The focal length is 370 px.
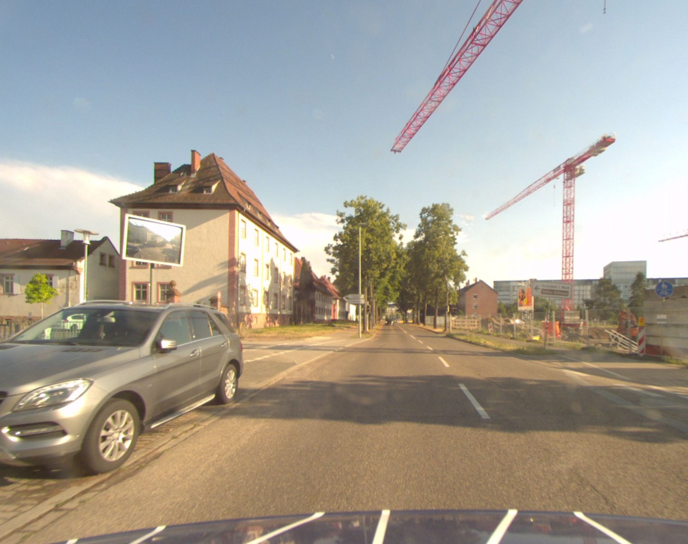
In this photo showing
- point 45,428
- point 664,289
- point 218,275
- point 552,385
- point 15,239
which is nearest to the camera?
point 45,428

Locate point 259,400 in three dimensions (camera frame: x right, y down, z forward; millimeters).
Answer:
(-1682, 2621, 7582)

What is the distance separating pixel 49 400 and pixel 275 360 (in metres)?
10.6

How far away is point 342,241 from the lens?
35.5 m

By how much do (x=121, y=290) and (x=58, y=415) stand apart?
38.4 metres

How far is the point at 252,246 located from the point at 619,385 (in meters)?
36.9

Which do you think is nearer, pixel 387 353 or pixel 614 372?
pixel 614 372

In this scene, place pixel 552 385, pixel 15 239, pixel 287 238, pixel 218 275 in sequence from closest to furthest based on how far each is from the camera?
pixel 552 385 → pixel 218 275 → pixel 15 239 → pixel 287 238

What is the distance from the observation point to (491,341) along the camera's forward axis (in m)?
23.1

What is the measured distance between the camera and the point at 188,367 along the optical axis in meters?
5.40

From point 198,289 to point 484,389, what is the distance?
3318 centimetres

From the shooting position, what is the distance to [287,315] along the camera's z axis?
2131 inches

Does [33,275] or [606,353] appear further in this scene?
[33,275]

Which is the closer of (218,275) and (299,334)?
(299,334)

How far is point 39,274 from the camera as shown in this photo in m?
33.0

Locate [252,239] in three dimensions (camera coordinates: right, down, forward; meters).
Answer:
(-9.23, -3.15, 40.94)

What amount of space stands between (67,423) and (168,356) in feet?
4.78

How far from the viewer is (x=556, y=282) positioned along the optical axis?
15775 mm

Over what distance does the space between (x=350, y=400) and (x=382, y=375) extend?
2.93 metres

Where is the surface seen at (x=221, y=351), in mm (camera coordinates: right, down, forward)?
(-2053, 1371, 6547)

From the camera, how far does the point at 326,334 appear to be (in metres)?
32.0

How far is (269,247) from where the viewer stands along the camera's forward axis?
47120 millimetres

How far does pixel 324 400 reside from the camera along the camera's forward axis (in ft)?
24.2
